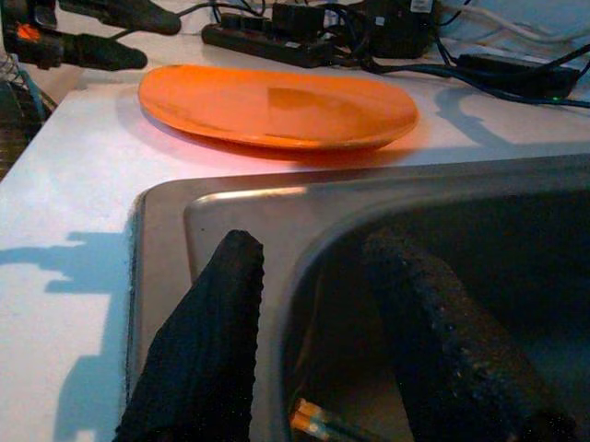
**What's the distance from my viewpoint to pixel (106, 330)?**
About 0.113 m

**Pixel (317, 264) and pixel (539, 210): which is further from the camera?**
Pixel (539, 210)

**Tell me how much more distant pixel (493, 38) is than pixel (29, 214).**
About 0.357 m

